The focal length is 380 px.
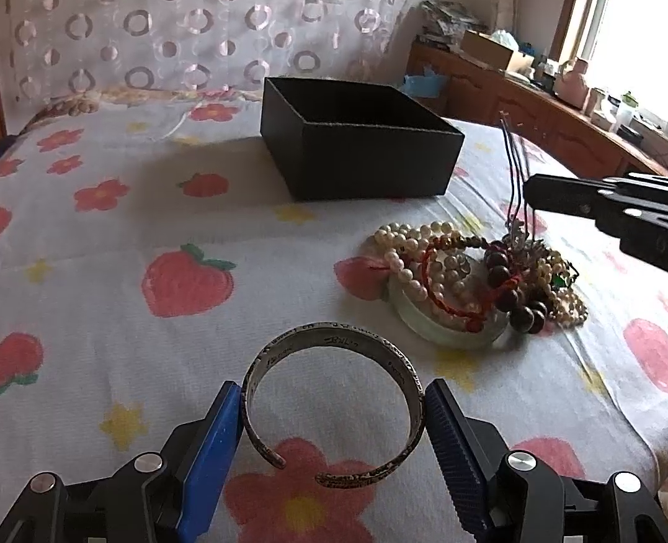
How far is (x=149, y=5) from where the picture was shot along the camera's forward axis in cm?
143.0

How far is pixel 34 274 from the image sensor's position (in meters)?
0.169

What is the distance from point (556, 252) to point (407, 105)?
0.625 feet

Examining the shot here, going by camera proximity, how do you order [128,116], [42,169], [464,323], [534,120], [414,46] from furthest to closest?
[414,46], [534,120], [128,116], [42,169], [464,323]

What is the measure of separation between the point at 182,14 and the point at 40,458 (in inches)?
83.50

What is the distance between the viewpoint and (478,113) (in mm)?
1711

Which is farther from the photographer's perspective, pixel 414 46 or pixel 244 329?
pixel 414 46

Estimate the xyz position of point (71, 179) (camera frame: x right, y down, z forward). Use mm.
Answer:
(-210, -77, 247)

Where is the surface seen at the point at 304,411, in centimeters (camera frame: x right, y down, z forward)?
(-1.2, 5.6, 14.5)

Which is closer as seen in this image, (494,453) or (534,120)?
(494,453)

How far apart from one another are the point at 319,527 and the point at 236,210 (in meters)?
0.192

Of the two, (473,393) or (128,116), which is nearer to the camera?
(473,393)

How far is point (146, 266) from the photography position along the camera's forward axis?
7.46 inches

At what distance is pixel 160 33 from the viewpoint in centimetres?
155.8

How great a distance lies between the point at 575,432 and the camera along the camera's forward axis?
15.1 centimetres

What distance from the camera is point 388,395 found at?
0.156 m

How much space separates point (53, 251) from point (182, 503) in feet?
0.642

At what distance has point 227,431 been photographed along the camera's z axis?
0.314 feet

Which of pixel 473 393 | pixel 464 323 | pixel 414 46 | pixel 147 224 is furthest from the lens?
pixel 414 46

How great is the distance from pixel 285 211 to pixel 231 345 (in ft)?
0.366

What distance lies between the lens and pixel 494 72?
1552mm

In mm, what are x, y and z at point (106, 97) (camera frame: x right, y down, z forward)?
(-789, -620, 1061)

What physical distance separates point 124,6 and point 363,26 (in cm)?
133.1
